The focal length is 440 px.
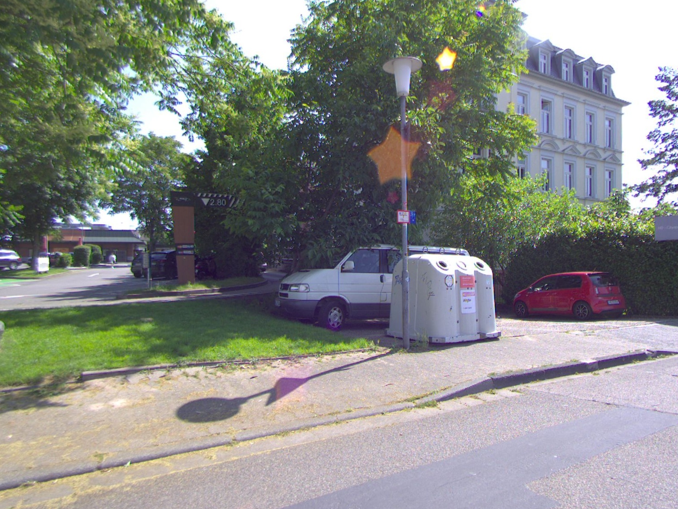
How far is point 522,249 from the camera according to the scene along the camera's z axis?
17323mm

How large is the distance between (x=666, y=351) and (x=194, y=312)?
840cm

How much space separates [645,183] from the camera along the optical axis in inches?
945

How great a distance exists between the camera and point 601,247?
14592 millimetres

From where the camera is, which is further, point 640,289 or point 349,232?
point 640,289

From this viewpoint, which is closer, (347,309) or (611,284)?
(347,309)

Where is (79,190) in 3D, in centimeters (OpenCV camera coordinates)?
(-1822, -431, 3225)

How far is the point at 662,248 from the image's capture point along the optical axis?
1305cm

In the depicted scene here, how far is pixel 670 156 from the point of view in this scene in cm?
2139

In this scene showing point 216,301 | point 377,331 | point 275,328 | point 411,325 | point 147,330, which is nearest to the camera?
point 147,330

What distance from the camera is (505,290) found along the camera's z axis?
59.6ft

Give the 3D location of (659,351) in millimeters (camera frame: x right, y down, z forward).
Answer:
(5503, 1604, 7310)

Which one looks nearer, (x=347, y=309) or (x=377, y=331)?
(x=377, y=331)

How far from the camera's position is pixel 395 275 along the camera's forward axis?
838cm

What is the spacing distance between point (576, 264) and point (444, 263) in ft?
32.6

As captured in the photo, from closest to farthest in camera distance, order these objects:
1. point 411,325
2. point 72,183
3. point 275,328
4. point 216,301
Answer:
point 275,328 → point 411,325 → point 216,301 → point 72,183

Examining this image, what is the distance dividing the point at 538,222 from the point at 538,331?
11.6 m

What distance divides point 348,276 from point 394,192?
3.38m

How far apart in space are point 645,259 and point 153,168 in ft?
171

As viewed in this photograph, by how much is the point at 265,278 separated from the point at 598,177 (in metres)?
25.6

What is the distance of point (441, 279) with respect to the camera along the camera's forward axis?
7586 millimetres

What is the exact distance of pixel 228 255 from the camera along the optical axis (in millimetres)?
22951

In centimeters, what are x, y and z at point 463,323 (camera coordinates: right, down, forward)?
(223, 119, 783)
